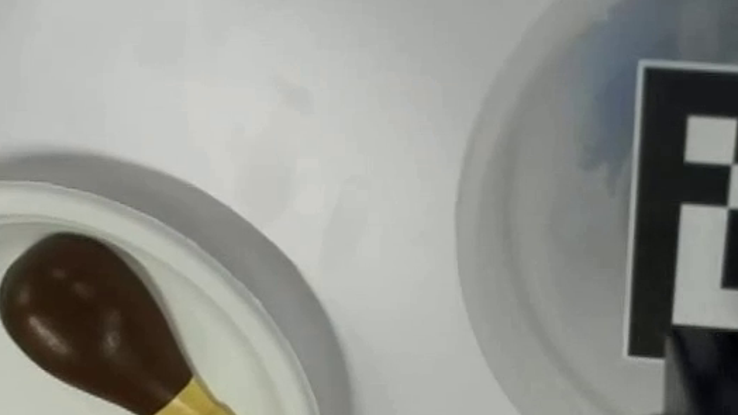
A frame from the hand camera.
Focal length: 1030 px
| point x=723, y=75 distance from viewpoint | 16.3 centimetres |
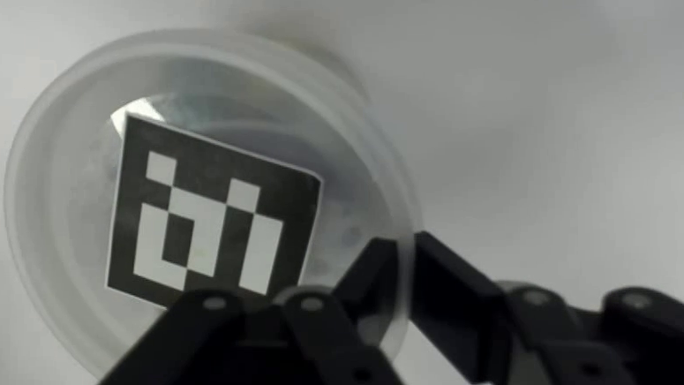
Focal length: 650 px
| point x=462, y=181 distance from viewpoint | 24.8 centimetres |
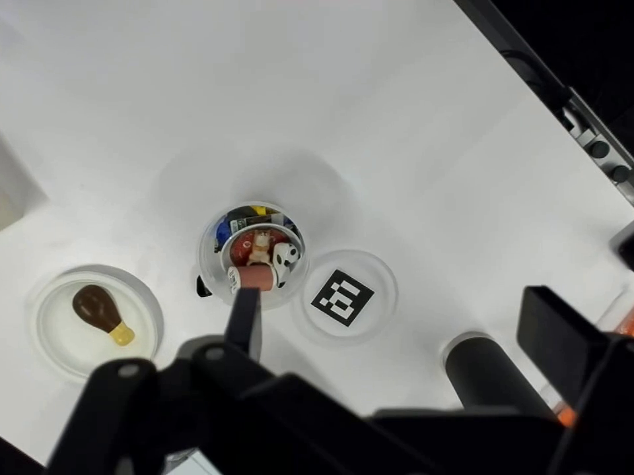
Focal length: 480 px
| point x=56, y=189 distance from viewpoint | 53.8 centimetres |
